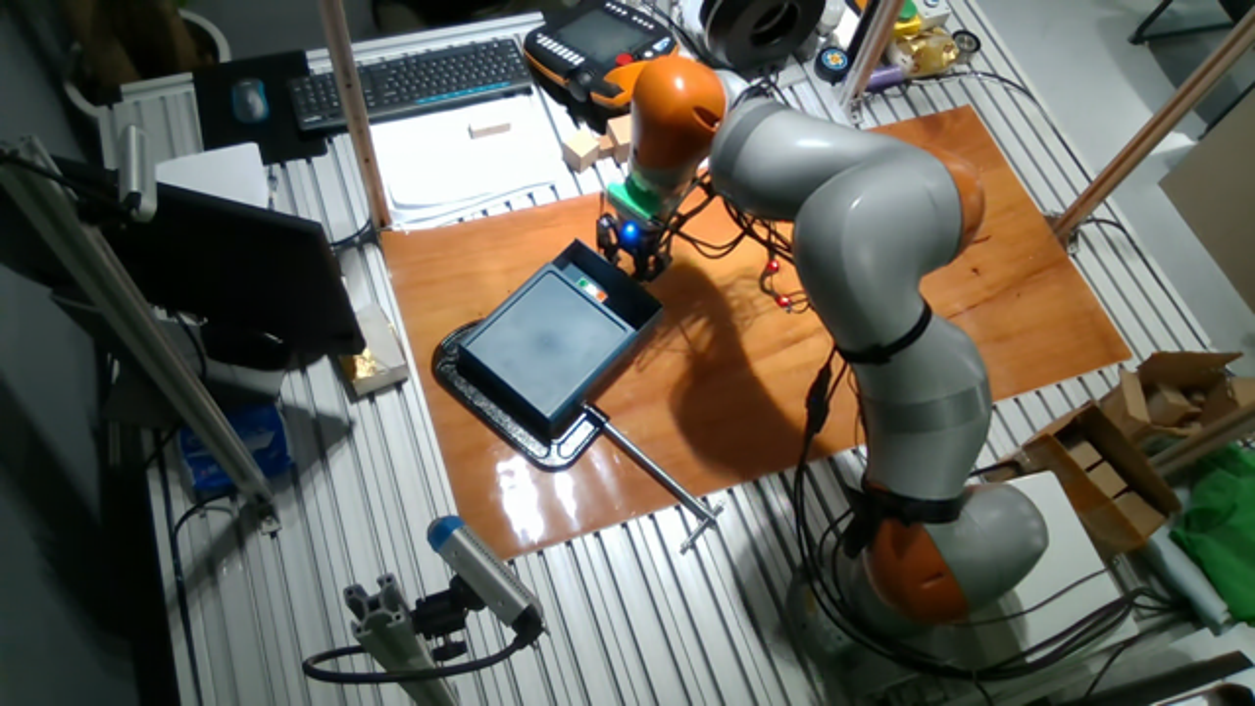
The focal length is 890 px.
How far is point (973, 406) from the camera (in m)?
0.929
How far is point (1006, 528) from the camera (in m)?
0.980
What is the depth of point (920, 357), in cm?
90.7
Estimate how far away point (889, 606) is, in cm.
97.1
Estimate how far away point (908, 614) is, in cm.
96.4
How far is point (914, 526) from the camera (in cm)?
94.5
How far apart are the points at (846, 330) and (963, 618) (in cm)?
34.2
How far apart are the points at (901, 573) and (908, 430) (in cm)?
15.6
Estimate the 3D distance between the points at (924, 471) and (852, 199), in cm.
29.9
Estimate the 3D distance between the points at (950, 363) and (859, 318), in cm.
10.9
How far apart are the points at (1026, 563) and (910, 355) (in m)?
0.280
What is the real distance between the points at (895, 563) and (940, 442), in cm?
14.1
